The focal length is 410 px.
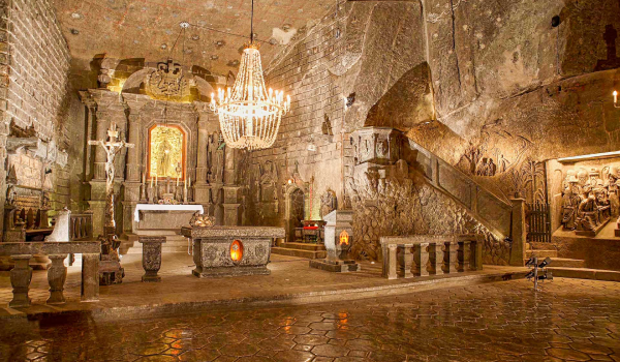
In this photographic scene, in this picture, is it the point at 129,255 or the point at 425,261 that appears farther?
the point at 129,255

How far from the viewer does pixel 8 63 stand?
8.03 meters

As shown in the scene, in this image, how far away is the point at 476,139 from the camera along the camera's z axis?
11.9 metres

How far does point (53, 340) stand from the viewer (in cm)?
381

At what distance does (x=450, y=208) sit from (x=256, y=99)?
580cm

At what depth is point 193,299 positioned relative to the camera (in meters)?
5.07

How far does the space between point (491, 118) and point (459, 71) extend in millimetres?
1726

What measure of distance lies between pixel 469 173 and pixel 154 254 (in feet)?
29.8

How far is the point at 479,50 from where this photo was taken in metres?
11.7

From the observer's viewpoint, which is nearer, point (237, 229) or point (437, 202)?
point (237, 229)

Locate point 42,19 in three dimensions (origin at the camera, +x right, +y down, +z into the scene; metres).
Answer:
(-6.76, -4.09, 10.41)

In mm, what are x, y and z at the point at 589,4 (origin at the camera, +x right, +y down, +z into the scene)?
(6484, -4087, 9547)

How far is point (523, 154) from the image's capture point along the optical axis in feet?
35.4

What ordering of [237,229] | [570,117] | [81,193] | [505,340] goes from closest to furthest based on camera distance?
[505,340], [237,229], [570,117], [81,193]

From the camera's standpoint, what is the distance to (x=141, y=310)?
476 cm

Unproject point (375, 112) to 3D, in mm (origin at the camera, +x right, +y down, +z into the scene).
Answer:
(1913, -2003, 12000)

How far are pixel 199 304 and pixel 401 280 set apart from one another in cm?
333

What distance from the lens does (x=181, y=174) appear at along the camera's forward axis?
49.3 ft

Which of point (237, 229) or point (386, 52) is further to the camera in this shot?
point (386, 52)

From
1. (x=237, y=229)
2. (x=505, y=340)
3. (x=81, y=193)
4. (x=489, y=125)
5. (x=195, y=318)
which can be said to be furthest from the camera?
(x=81, y=193)

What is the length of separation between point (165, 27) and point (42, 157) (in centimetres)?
599

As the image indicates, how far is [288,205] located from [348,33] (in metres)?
5.93

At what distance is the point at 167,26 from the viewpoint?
1344 centimetres
